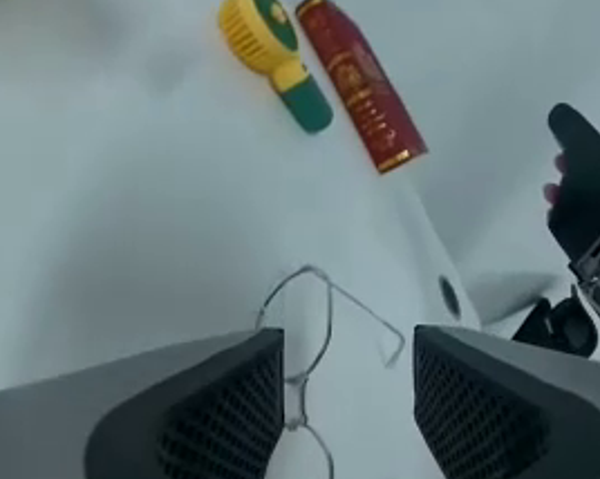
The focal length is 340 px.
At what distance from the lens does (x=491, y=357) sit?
0.273 feet

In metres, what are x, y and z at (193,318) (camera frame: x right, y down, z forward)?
(-0.048, 0.037, 0.158)

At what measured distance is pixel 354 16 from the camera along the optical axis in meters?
0.541

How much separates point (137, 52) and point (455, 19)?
24.16 inches

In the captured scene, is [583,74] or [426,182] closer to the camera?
[583,74]

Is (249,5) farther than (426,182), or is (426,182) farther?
(426,182)

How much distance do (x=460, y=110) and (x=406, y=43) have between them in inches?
8.46

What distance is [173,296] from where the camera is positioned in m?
0.153

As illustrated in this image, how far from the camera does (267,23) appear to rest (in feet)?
0.745

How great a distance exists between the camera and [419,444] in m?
0.264

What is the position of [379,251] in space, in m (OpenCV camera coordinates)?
(0.079, 0.014, 0.339)

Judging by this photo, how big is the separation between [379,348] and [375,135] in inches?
10.39

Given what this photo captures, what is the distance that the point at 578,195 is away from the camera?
0.662ft

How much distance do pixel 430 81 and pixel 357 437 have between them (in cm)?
66.7

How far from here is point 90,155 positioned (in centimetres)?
13.8

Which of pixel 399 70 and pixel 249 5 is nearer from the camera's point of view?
pixel 249 5

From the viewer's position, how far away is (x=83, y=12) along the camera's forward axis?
0.146 m

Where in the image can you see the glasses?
(296, 412)
